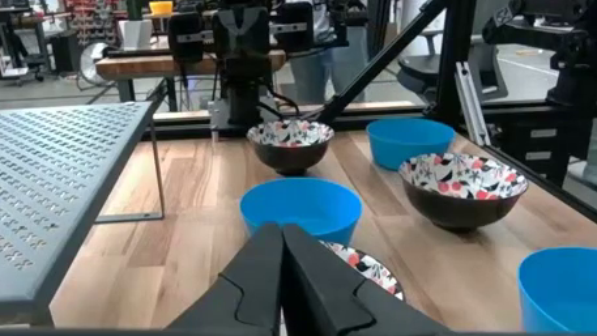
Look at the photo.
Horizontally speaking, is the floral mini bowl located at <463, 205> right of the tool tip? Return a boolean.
True

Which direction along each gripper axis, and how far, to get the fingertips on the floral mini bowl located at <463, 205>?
Right by 19.2 centimetres, down by 11.0 centimetres, forward by 26.7 centimetres

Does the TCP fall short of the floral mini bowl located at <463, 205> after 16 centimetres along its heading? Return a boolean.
True

